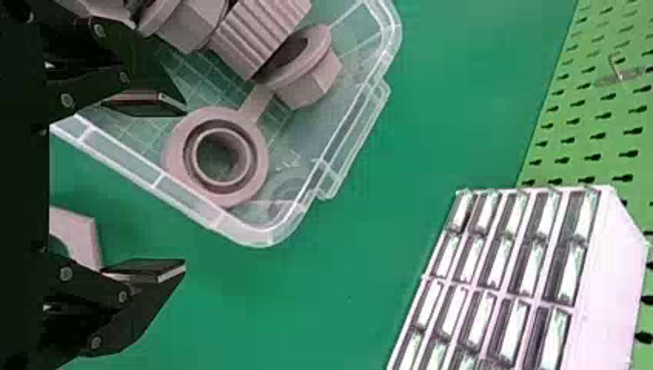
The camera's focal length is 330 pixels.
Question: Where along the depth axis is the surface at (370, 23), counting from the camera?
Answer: 349 mm.

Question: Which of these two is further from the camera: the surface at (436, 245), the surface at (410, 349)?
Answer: The surface at (436, 245).

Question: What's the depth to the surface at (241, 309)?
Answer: 383 mm.

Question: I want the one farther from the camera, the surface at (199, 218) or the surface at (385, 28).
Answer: The surface at (385, 28).

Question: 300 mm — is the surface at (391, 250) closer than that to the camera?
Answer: No.

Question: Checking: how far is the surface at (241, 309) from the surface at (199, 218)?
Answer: 189 mm.

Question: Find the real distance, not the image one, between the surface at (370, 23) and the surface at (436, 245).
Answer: 367 mm.

